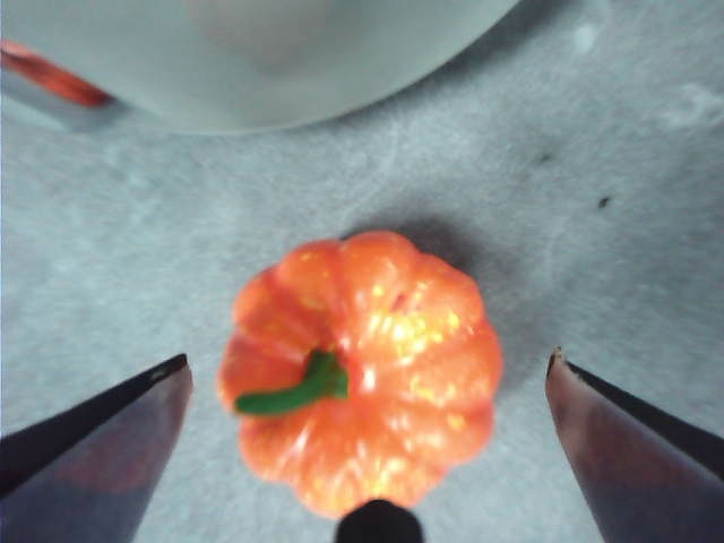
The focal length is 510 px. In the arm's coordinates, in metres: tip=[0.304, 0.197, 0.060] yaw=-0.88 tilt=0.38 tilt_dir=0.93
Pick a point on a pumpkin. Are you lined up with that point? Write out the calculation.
Pumpkin: pixel (362, 368)
Spot straight below the gripper: (371, 366)
Error right in the picture: about -0.002 m
Error up in the picture: about -0.001 m
Picture right, in the arm's axes = (cos(yaw), sin(yaw)) = (cos(-0.88), sin(-0.88)) = (0.637, -0.771)
Picture up, in the arm's axes = (-sin(yaw), cos(yaw)) = (0.771, 0.637)
Move = error right * picture right + error up * picture up = -0.002 * (0.637, -0.771) + (-0.001) * (0.771, 0.637) = (-0.002, 0.001) m
Goal = tip + move = (0.304, 0.197) + (-0.002, 0.001) = (0.302, 0.198) m
Length of the move = sqrt((-0.002)^2 + 0.001^2) = 0.002 m
Lined up (within 0.02 m)? 0.002 < 0.02, so yes
